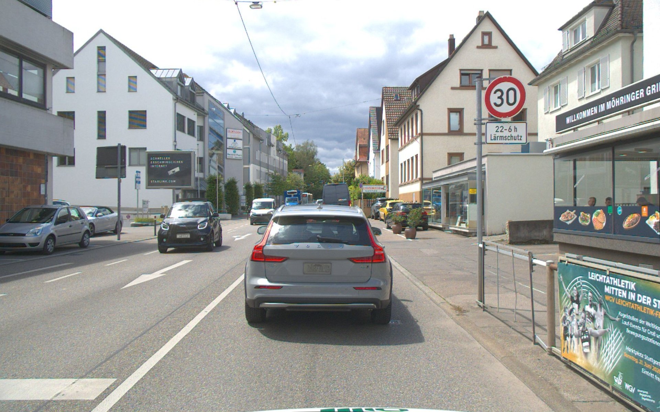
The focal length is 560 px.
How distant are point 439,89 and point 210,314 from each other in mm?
32097

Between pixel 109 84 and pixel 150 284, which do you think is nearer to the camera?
pixel 150 284

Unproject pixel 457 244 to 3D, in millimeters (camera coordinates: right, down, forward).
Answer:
(4216, 1380, 19157)

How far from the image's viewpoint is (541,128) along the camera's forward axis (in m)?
31.4

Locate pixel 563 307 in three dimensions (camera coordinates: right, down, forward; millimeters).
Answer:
(2168, 948, 5264)

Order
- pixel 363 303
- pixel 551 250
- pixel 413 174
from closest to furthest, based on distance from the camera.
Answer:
pixel 363 303 < pixel 551 250 < pixel 413 174

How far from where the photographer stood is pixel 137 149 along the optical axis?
50.3 metres

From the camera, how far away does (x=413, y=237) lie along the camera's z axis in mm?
22782

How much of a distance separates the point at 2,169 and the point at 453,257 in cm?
1648

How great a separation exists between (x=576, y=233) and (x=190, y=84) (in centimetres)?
4734

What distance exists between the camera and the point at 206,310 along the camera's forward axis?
783cm

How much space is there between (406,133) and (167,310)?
3698 cm

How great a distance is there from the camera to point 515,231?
19.1 m

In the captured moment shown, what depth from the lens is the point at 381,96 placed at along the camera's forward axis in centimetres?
5860

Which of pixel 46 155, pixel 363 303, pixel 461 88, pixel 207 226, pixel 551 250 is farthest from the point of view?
pixel 461 88

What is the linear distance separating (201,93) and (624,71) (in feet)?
150

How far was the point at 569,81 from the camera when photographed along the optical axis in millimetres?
27877

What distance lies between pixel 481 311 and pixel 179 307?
429cm

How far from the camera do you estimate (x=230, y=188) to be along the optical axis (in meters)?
58.2

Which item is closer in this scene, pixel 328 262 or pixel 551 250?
pixel 328 262

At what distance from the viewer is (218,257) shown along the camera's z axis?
612 inches

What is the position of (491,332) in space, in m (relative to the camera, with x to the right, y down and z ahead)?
(1.86, 1.48, 6.61)

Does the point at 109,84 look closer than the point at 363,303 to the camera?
No
